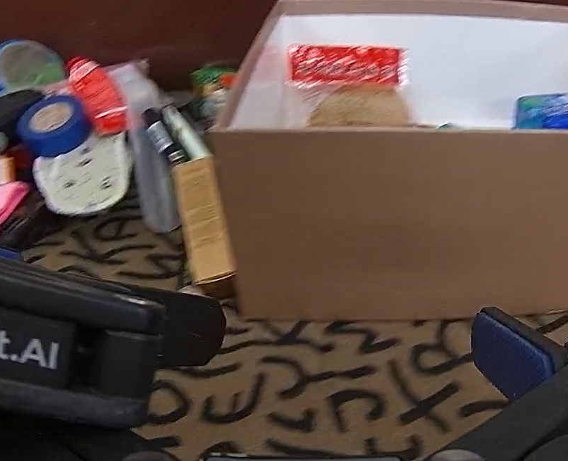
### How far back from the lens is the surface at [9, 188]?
It's 359 mm away.

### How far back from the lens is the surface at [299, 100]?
It's 432 mm away.

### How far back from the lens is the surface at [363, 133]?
It's 216 mm away.

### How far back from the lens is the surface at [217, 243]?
It's 298 mm away.

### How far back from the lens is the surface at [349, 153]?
It's 223 mm away.

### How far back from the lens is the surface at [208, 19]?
It's 466 mm away.

